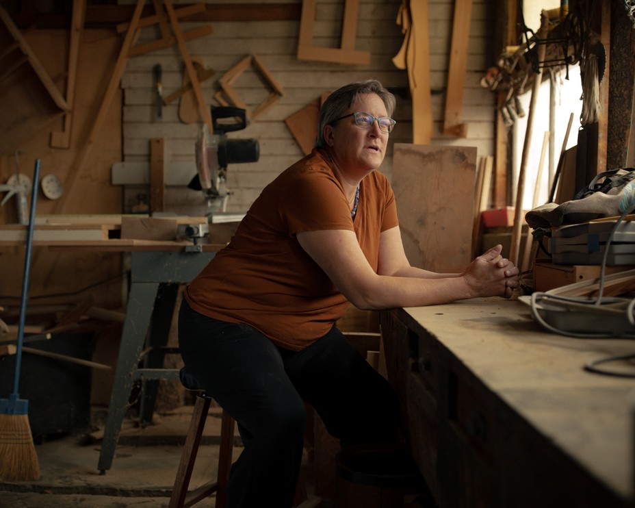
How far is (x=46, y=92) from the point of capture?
13.9 feet

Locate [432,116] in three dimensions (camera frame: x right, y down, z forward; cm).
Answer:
(76, -92, 413)

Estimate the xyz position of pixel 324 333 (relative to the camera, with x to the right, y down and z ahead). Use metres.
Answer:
(0.02, 0.26, 2.04)

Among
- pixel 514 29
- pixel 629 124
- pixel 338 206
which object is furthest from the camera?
pixel 514 29

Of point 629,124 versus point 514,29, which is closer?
point 629,124

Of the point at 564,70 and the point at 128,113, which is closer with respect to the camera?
the point at 564,70

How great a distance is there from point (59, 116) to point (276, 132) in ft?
4.93

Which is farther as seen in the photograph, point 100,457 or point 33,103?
point 33,103

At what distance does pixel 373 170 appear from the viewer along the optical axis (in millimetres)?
2145

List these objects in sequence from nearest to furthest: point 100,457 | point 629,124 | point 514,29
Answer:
1. point 629,124
2. point 100,457
3. point 514,29

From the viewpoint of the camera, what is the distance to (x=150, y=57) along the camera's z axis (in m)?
4.26

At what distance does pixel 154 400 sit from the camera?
384 centimetres

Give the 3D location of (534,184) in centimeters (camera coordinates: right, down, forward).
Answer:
(133, -43, 381)

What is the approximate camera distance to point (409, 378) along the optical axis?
1663 mm

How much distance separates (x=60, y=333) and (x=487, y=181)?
9.23ft

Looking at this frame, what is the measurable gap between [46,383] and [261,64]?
2.42 meters

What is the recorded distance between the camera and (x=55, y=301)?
14.0 feet

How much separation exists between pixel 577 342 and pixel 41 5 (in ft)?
14.3

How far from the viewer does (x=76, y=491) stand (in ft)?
9.64

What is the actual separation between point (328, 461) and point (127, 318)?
127 cm

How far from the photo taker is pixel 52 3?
427 centimetres

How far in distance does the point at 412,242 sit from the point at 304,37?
1.98m

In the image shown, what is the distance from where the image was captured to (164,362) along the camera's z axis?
3.95 m
